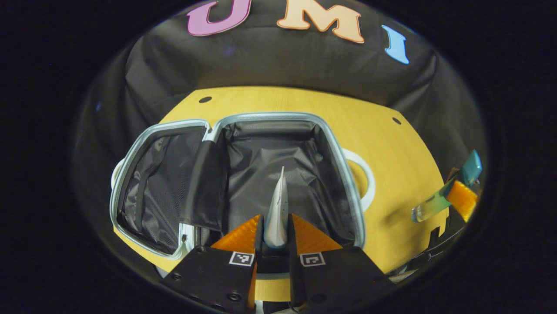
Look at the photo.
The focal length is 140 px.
Between pixel <207, 150> and pixel <366, 118>, what's closest to the camera?
(A) pixel <207, 150>
(B) pixel <366, 118>
-> A
Let me know the depth of pixel <159, 151>.
(A) 0.237 m
(B) 0.091 m
(C) 0.056 m
(D) 0.147 m
-> A
For this image, determine the depth of pixel <375, 129>.
(A) 0.384 m
(B) 0.204 m
-> A
Straight-line distance, pixel <207, 150> to pixel <375, 129>?
(A) 0.493 m
(B) 0.303 m
-> A
Find which of pixel <232, 226> and pixel <185, 216> lies farther from the camera.
(A) pixel <185, 216>
(B) pixel <232, 226>
-> B
What distance separates pixel <221, 248> from the camera?
(A) 0.143 m
(B) 0.070 m
-> B
Between pixel <366, 118> and pixel <221, 248>, how far is it?
(A) 0.134 m
(B) 0.345 m
(C) 0.215 m
(D) 0.555 m
-> D
